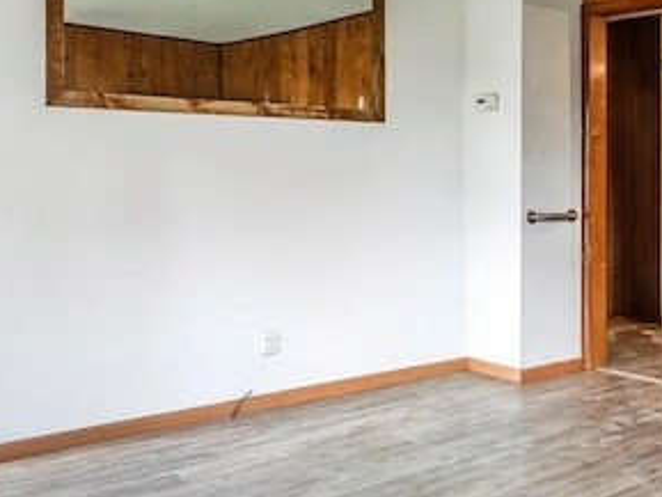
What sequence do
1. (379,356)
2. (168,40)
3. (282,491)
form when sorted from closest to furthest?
(282,491) → (168,40) → (379,356)

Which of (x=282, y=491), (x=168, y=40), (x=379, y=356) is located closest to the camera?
(x=282, y=491)

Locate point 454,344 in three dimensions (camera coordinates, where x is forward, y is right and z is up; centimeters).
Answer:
(511, 76, -58)

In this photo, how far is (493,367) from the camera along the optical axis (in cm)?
496

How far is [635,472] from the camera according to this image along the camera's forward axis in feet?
10.9

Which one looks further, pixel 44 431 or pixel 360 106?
pixel 360 106

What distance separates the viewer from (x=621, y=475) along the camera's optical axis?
3.29m

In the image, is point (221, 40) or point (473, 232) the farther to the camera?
point (473, 232)

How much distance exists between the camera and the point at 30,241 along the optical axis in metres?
3.82

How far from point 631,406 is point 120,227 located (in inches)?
104

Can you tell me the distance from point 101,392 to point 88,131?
117 cm

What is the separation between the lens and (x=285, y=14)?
4373mm

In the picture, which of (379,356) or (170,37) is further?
(379,356)

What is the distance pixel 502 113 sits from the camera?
4.80 metres

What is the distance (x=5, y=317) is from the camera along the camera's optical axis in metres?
3.80

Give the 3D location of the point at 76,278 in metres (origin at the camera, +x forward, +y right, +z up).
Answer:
(3.94, -1.09, -0.12)

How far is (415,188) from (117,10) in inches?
74.5

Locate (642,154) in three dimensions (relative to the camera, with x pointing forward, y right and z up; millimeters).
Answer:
(6318, 2467, 736)

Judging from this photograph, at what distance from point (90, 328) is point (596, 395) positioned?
256 centimetres

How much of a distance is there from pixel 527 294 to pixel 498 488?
1.75 metres

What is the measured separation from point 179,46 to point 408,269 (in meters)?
1.79

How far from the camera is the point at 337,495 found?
10.7ft

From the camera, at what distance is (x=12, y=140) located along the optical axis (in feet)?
12.3
